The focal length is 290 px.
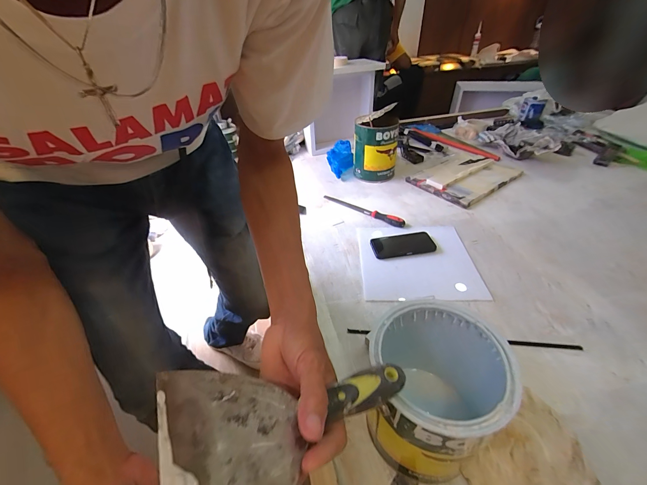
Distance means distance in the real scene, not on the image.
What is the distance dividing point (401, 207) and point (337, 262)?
0.343 m

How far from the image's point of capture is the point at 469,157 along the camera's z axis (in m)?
1.190

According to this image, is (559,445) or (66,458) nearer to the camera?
(66,458)

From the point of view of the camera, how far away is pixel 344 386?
0.251 metres

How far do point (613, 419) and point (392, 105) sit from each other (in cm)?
96.9

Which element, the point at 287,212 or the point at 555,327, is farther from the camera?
the point at 555,327

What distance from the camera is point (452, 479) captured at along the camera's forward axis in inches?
15.76

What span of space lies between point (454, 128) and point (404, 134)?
0.257m

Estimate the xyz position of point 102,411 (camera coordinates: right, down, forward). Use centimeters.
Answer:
(-23.3, 17.8, 30.2)

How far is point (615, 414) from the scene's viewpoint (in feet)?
1.534

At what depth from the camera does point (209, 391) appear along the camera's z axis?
0.232 metres

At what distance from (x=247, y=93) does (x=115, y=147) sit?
14.3 cm

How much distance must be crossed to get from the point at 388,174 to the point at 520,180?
0.491 meters

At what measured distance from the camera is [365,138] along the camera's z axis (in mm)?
1044

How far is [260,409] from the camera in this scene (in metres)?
0.229

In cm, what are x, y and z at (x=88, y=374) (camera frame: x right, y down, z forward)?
(-25.8, 14.5, 31.4)

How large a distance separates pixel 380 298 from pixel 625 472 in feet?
1.447

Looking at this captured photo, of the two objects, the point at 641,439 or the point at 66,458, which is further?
the point at 641,439

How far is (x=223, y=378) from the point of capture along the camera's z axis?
241 mm

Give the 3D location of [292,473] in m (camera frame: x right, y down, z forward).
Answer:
(-0.022, 0.163, 0.202)

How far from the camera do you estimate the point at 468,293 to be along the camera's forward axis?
0.657 metres

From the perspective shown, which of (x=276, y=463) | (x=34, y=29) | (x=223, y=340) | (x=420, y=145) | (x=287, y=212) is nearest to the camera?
(x=34, y=29)

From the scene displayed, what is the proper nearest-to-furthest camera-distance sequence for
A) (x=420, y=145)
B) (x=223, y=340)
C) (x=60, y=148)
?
(x=60, y=148)
(x=223, y=340)
(x=420, y=145)
